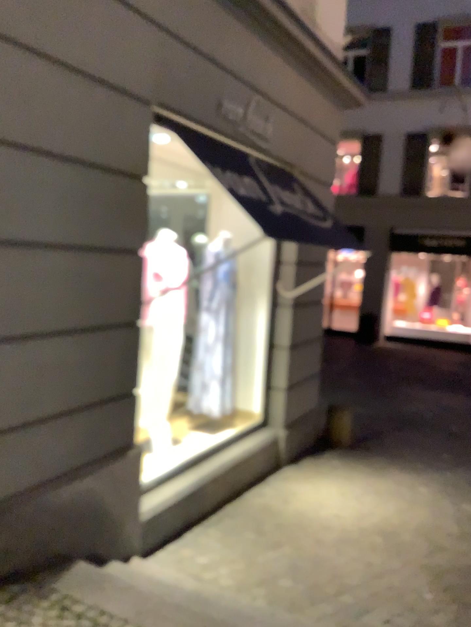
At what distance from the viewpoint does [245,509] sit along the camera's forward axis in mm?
4113

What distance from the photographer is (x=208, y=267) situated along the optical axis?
4.66 metres

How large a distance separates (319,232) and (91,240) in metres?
1.63

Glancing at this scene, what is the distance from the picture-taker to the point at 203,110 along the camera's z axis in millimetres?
3402

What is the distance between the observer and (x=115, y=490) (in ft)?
9.72

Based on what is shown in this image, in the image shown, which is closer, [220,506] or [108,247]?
[108,247]

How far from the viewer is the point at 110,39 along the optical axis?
2.62 metres

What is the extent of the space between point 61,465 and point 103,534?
0.56 metres

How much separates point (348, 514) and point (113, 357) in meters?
2.40

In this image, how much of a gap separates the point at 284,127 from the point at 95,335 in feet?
8.98

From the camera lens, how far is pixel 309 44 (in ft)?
14.4

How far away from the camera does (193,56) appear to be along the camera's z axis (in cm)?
325

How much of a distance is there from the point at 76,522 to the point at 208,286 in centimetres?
239

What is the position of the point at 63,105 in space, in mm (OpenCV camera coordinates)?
(-770, -909, 2404)

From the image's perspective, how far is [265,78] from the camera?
4129mm

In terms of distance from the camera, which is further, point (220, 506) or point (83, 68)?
point (220, 506)

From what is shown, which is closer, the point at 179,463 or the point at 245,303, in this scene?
the point at 179,463

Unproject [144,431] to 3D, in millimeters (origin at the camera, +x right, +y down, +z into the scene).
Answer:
(-633, 878, 3758)

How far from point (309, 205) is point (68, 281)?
2.43m

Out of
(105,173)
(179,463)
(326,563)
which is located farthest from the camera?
(179,463)

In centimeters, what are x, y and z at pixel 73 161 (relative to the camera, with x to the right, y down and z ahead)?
(-75, -68, 249)

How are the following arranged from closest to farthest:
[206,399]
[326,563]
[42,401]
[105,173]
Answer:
[42,401] → [105,173] → [326,563] → [206,399]

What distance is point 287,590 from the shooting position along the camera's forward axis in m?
3.06
